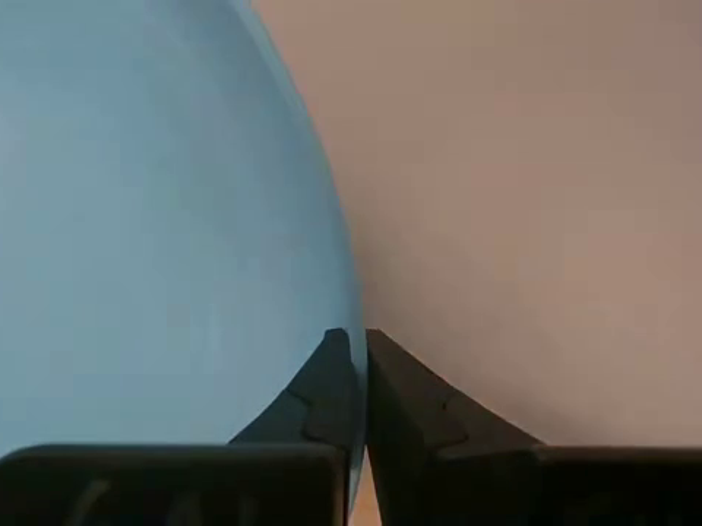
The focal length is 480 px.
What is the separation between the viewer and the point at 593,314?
170mm

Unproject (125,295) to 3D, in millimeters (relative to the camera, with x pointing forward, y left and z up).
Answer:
(142, 70, -10)

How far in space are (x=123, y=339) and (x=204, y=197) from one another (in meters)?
0.05

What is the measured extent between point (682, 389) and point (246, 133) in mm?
159

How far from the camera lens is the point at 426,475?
2.43 inches

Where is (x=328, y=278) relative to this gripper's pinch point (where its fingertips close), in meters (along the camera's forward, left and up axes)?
(0.014, 0.007, 0.015)

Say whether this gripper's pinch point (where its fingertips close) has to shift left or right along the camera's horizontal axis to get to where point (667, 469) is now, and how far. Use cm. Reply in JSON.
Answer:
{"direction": "right", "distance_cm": 2.3}

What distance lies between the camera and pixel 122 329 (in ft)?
0.47

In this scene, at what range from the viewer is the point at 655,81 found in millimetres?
174

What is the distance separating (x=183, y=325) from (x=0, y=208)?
2.91 inches

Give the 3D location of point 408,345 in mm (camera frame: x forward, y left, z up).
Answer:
(183, -21, -31)

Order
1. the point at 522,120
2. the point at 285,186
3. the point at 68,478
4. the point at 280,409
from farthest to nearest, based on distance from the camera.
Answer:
the point at 522,120
the point at 285,186
the point at 280,409
the point at 68,478

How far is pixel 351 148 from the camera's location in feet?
0.64

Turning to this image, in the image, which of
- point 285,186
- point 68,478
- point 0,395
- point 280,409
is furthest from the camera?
point 0,395

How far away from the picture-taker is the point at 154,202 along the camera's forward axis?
138 millimetres

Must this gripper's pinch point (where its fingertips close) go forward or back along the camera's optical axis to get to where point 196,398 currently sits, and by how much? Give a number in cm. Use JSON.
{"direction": "forward", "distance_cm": 2.6}

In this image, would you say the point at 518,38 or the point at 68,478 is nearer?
the point at 68,478

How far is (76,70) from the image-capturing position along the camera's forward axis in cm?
13.4

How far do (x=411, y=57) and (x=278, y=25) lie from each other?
6.3 cm

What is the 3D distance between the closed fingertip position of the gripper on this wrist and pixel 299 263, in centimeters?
2.9

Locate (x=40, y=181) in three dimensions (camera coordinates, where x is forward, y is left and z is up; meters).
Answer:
(0.142, 0.098, 0.026)

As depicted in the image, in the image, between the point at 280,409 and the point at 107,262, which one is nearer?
the point at 280,409

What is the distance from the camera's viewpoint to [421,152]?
190mm

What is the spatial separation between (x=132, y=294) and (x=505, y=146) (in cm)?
14.1

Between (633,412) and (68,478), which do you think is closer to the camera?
(68,478)

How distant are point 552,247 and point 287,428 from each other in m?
0.14

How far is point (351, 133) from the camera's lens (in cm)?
19.7
